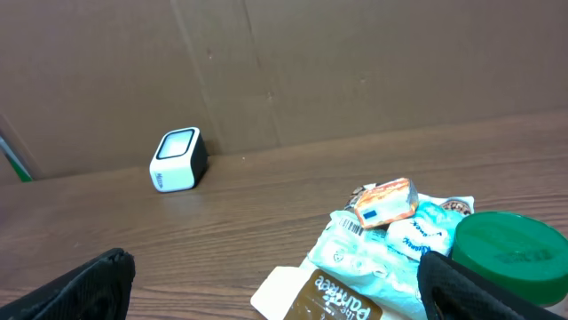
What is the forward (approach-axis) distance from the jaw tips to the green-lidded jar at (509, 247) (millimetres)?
about 80 mm
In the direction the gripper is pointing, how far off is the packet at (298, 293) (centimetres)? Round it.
about 12 cm
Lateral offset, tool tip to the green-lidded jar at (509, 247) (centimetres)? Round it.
15 cm to the right
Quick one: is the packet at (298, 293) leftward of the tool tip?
nope
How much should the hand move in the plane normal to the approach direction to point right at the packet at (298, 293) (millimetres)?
15 mm to the right, 151 mm down
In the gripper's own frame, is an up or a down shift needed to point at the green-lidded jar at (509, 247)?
down
